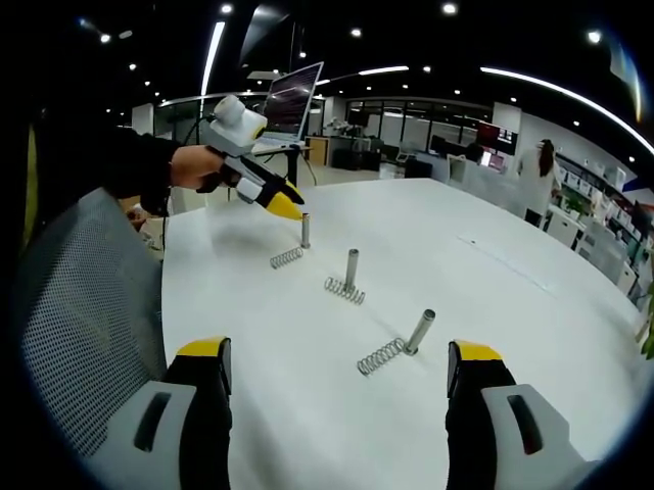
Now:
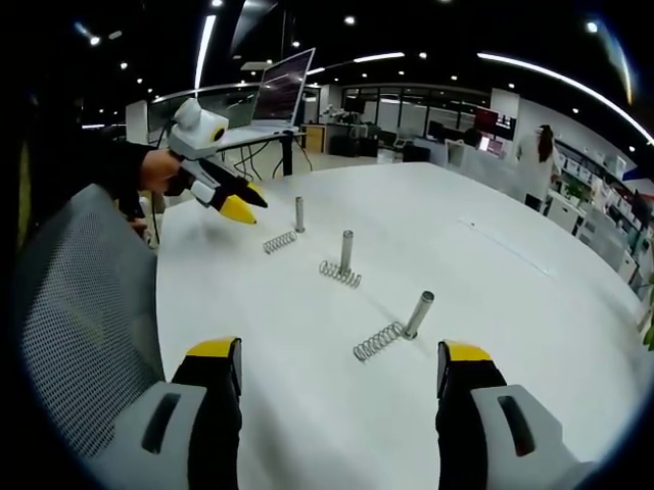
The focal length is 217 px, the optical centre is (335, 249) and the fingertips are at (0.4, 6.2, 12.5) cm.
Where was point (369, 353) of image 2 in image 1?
[372, 367]
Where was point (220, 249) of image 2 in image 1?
[226, 261]
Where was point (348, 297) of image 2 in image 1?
[352, 314]
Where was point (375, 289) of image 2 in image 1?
[378, 305]
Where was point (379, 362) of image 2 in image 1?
[381, 377]
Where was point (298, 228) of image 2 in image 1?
[304, 243]
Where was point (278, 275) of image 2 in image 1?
[283, 289]
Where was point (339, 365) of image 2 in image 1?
[341, 381]
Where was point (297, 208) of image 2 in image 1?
[304, 224]
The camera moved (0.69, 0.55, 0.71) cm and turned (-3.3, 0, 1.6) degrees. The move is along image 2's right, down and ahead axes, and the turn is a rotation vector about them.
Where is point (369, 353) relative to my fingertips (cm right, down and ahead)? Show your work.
Same point in image 1: (372, 367)
Lens distortion: too large to triangulate
Depth ≈ 18.1 cm
Right of the camera ≈ 3.1 cm
Down from the camera ≈ 9.5 cm
From the fingertips = (right, down, depth) − fingertips = (3.1, 9.5, 18.1) − (0.4, 6.2, 12.5) = (2.7, 3.3, 5.6) cm
Between the fingers? no
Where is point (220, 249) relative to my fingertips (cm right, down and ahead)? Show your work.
Same point in image 1: (226, 261)
Lens distortion: small
Without the rotation = (226, 261) rotated by (3.3, 0, -1.6) degrees = (226, 252)
Disparity in x = 226 − 220 = 6 px, too small to triangulate
Depth ≈ 29.9 cm
Right of the camera ≈ -17.6 cm
Down from the camera ≈ 0.0 cm
From the fingertips = (right, down, depth) − fingertips = (-17.6, 0.0, 29.9) − (0.4, 6.2, 12.5) = (-18.0, -6.2, 17.4) cm
Between the fingers? no
